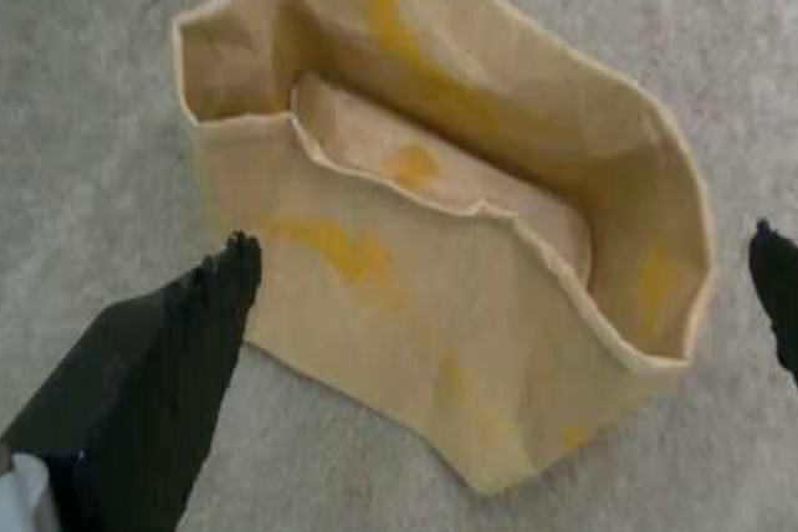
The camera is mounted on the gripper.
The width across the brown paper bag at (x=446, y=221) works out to 16.4 cm.
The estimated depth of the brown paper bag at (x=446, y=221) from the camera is 20.7 cm.
